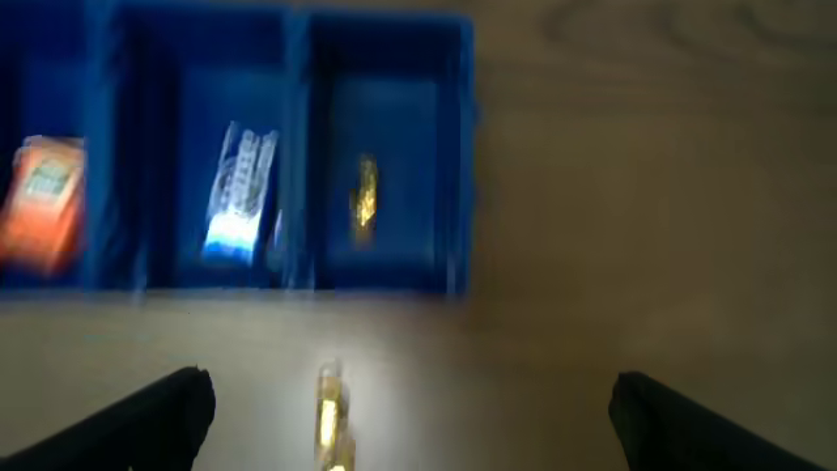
Q: Along the direction of approach, how far does the orange box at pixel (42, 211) lie ahead of the tips?
A: 141 millimeters
Q: gripper has to go left to reach the orange box?
A: yes
